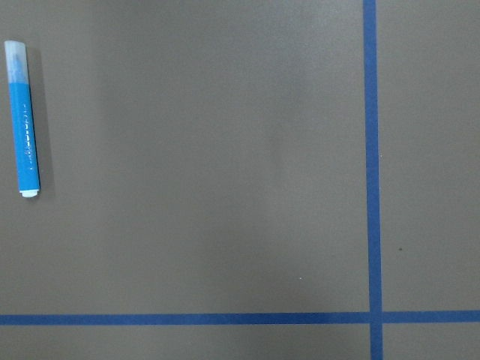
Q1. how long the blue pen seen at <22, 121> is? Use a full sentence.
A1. Physically, the blue pen seen at <22, 121> is about 13.5 centimetres in length.

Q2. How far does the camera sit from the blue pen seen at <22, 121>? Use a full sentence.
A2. From where the picture was taken, the blue pen seen at <22, 121> is about 29.9 centimetres away.

